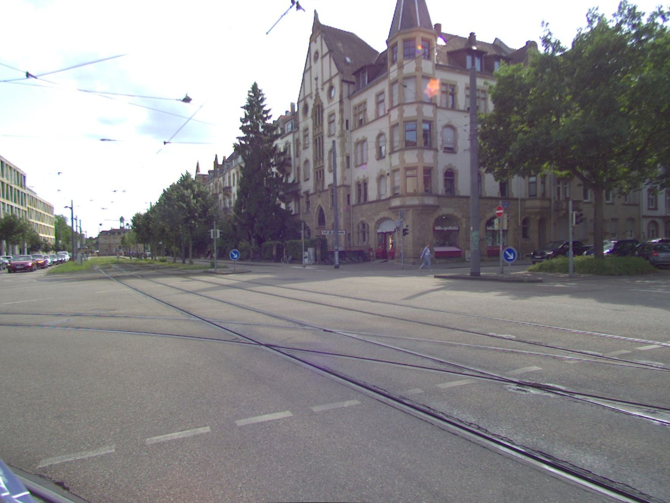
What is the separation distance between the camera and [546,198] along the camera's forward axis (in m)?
39.1

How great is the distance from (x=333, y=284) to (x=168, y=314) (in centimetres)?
855

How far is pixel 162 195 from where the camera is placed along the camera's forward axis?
4447cm

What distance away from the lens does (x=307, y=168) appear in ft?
155

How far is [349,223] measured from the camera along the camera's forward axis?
1611 inches

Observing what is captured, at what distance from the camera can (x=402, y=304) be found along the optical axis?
35.4ft

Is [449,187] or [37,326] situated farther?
[449,187]

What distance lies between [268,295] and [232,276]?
10983 mm

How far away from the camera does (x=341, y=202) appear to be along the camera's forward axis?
40.6 m

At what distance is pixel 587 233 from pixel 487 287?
3379 centimetres

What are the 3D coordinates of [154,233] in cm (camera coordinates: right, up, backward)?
(-2320, 225, -5279)

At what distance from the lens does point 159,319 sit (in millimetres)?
9245

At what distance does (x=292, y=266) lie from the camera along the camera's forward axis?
36719 millimetres

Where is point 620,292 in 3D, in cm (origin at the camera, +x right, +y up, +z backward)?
(823, -115, -1243)

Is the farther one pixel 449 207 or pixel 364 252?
pixel 364 252

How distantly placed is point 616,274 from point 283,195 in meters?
41.2

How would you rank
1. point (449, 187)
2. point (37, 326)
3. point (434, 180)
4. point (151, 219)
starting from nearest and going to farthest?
1. point (37, 326)
2. point (434, 180)
3. point (449, 187)
4. point (151, 219)

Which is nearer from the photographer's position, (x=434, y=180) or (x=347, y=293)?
(x=347, y=293)

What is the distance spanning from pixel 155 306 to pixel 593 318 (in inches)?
398

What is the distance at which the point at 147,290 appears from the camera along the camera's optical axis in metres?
16.4

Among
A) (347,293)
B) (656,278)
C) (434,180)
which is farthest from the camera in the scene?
(434,180)

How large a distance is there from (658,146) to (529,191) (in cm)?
1556

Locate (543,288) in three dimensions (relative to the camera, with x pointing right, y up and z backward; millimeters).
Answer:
(7124, -1214, -14612)
